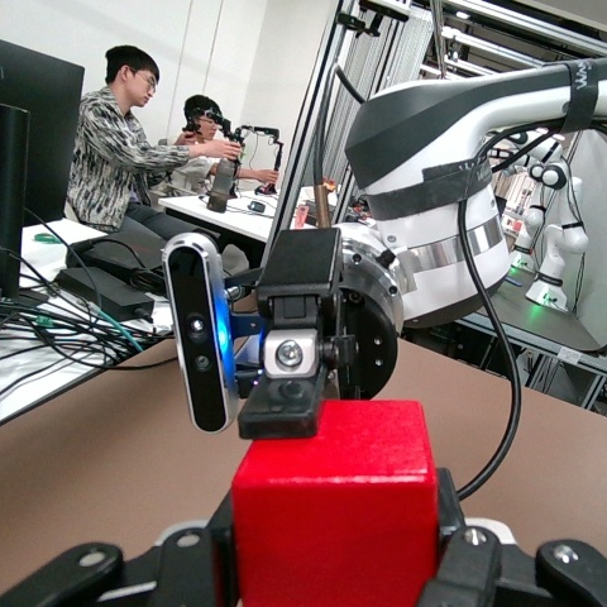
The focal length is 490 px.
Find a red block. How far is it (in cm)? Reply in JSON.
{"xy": [335, 508], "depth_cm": 11.2}
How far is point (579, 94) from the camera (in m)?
0.348
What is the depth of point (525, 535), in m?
0.729
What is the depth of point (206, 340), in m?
0.208
